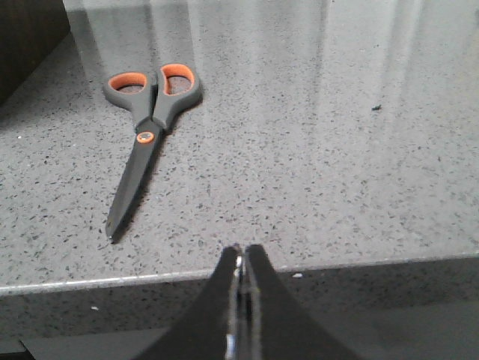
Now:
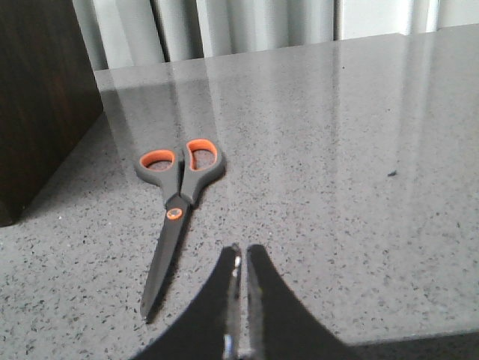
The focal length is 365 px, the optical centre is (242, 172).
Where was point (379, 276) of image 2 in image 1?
[355, 204]
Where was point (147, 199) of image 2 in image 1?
[116, 123]
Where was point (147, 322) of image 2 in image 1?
[113, 242]
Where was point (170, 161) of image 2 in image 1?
[142, 85]
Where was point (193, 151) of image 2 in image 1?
[168, 76]
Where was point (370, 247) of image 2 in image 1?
[348, 177]
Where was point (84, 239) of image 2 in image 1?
[46, 160]
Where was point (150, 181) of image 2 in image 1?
[120, 104]
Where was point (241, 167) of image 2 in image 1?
[219, 95]
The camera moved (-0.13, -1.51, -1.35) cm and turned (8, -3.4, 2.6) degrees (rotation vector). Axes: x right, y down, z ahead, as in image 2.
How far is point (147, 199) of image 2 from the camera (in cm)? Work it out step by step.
In image 1: (116, 123)
Lens distortion: small
Without the rotation = (116, 123) rotated by (-8, 3.4, -2.6) degrees = (140, 180)
Shift in y = 180 − 199 = -19 px
Pixels from centre = 180 − 172 = 8 px
Depth = (focal length × move down − pixels from centre × move ahead) ÷ shift = (365 × (-1.51) − 8 × (-1.35)) ÷ (-19) = (-551.15 − (-10.8)) ÷ (-19) = -540.35 ÷ (-19) = 28.4 cm
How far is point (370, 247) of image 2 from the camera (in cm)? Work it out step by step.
In image 1: (348, 177)
Lens distortion: small
Without the rotation = (348, 177) rotated by (-8, 3.4, -2.6) degrees = (375, 224)
Shift in y = 224 − 247 = -23 px
Pixels from centre = 224 − 172 = 52 px
Depth = (focal length × move down − pixels from centre × move ahead) ÷ shift = (365 × (-1.51) − 52 × (-1.35)) ÷ (-23) = (-551.15 − (-70.2)) ÷ (-23) = -480.95 ÷ (-23) = 20.9 cm
